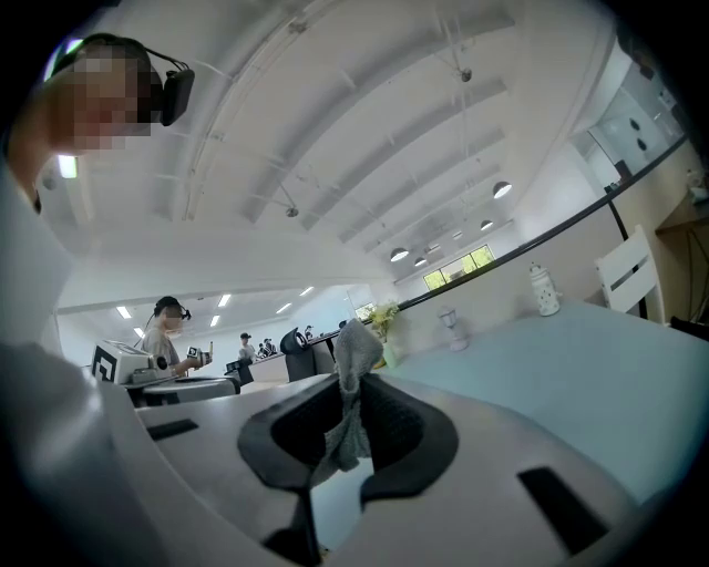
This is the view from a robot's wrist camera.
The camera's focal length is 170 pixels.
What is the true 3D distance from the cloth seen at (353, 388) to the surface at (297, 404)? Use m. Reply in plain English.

The cloth seen at (353, 388) and the surface at (297, 404) are 0.038m apart.

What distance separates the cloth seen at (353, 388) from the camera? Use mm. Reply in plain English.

The cloth seen at (353, 388) has a depth from the camera of 93mm.

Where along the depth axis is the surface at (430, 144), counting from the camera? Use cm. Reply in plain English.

Along the camera's viewing axis, the surface at (430, 144) is 272.6cm out.

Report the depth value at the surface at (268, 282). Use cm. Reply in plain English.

The surface at (268, 282) has a depth from the camera of 272.2cm.

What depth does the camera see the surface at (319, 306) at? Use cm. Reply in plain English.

Relative to the camera, the surface at (319, 306) sits at a depth of 568.8cm.

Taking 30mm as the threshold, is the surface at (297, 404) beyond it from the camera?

yes

